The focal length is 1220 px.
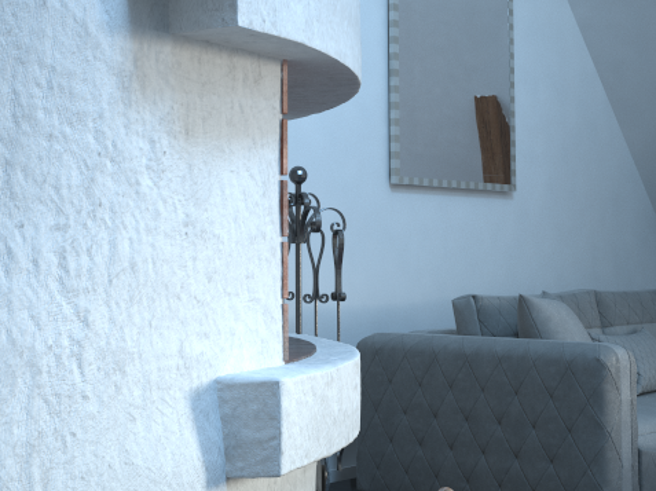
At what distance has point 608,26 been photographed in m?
6.49

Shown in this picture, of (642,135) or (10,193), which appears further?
(642,135)

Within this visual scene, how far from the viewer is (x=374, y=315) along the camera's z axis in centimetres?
523

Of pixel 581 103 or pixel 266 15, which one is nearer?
pixel 266 15

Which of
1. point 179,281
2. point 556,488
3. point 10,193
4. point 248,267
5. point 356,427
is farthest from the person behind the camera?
point 556,488

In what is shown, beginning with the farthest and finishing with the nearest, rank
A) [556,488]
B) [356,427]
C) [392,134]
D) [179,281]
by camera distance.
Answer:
[392,134] > [556,488] > [356,427] > [179,281]

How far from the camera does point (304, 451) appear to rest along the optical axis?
2.67 meters

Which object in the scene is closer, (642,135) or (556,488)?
(556,488)

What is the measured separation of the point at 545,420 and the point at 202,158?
2.06m

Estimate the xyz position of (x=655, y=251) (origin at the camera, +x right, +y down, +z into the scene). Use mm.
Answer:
(1903, 27, 7206)

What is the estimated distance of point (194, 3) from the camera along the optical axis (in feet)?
8.09

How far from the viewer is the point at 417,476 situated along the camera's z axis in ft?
15.0

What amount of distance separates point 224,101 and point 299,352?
30.8 inches

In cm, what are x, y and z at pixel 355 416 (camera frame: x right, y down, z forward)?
(7, 42, 307)

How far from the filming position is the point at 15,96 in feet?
7.33

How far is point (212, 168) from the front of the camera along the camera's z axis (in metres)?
2.62

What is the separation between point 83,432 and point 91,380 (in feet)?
0.33

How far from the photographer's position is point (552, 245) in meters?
6.34

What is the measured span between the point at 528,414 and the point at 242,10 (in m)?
2.27

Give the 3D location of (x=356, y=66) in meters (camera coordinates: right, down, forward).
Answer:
(0.07, -0.46, 3.11)

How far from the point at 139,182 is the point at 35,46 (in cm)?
35

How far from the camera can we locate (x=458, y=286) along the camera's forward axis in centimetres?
570

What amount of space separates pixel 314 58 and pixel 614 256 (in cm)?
432
